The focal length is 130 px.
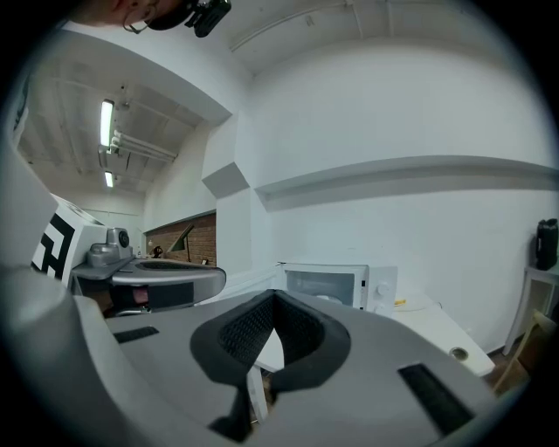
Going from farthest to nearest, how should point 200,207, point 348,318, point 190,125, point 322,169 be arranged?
point 190,125 → point 200,207 → point 322,169 → point 348,318

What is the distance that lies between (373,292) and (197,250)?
1768 mm

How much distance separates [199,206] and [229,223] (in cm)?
64.3

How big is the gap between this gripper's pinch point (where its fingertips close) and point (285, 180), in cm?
75.6

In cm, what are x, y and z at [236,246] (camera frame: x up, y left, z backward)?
(-16.0, 30.4, -89.4)

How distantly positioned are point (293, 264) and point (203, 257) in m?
1.362

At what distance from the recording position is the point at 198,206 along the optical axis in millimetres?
1318

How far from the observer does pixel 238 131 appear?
2.663 feet

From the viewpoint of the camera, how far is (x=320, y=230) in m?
0.802

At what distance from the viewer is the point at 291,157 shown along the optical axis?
77.0 centimetres

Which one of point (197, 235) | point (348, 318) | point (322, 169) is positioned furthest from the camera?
point (197, 235)

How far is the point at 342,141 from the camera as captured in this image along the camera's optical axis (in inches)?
24.37

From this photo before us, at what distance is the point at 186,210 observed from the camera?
1465 millimetres

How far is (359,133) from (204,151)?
1.680m

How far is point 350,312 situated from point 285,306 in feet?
0.154

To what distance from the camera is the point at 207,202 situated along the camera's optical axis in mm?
1241

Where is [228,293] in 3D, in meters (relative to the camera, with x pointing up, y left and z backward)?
(-0.181, 0.132, -0.306)

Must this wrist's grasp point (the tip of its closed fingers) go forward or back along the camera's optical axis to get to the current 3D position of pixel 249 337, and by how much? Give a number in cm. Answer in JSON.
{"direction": "back", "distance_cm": 3.6}

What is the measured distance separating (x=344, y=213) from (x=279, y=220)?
1.449ft

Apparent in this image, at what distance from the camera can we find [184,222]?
167.7 centimetres

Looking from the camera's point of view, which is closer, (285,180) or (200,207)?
(285,180)

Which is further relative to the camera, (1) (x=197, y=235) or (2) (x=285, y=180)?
(1) (x=197, y=235)

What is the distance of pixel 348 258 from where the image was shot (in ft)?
2.312

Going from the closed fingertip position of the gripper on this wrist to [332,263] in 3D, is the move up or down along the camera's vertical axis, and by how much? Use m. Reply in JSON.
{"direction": "down", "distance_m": 0.091}

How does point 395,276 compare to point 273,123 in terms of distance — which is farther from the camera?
point 273,123

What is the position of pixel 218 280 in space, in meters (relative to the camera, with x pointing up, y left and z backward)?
(-0.060, 0.064, -0.126)

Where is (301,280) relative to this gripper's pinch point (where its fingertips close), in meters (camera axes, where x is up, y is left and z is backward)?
(-0.285, -0.139, -0.637)
